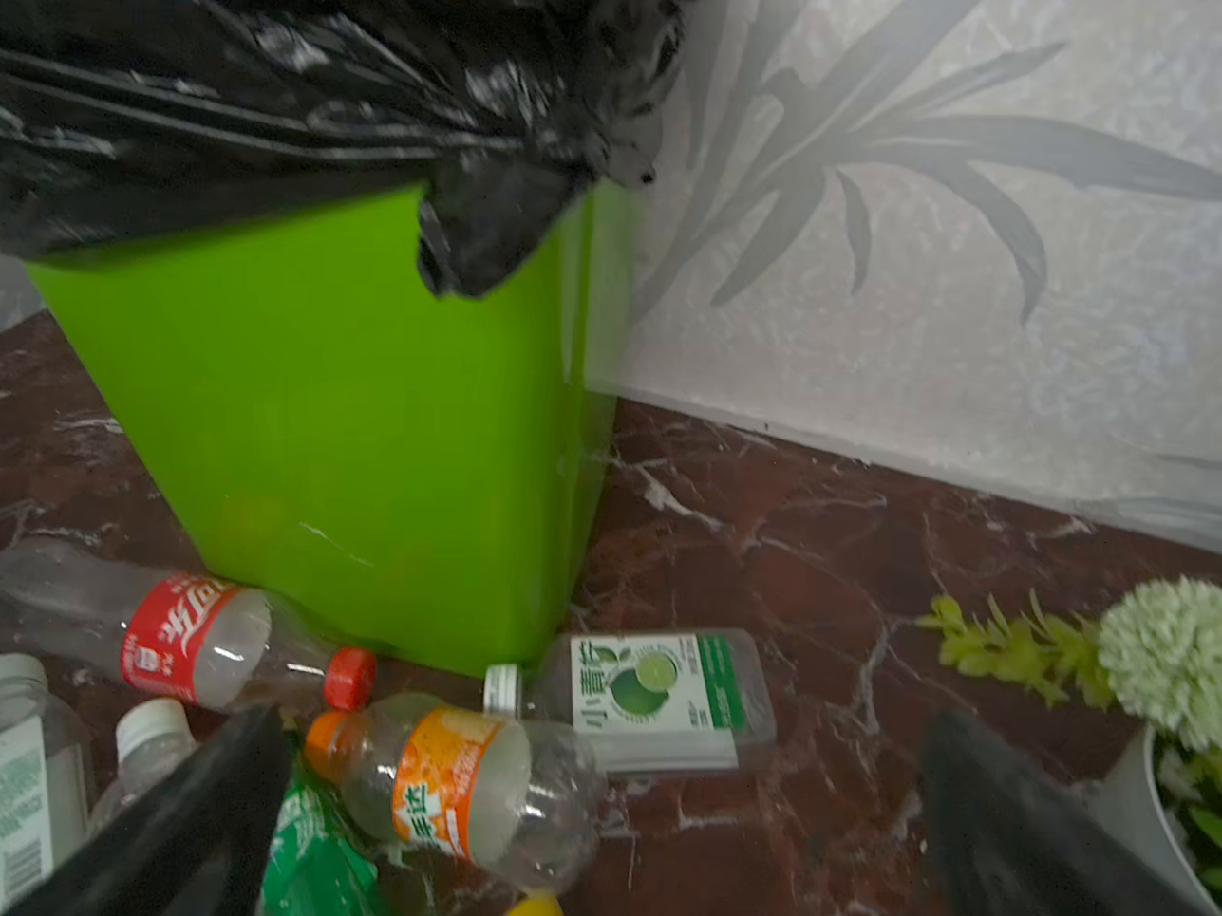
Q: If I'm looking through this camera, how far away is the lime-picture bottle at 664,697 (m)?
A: approximately 0.355 m
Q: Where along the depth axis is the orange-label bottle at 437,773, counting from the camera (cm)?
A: approximately 29.5 cm
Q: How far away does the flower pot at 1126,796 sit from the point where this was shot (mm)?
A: approximately 269 mm
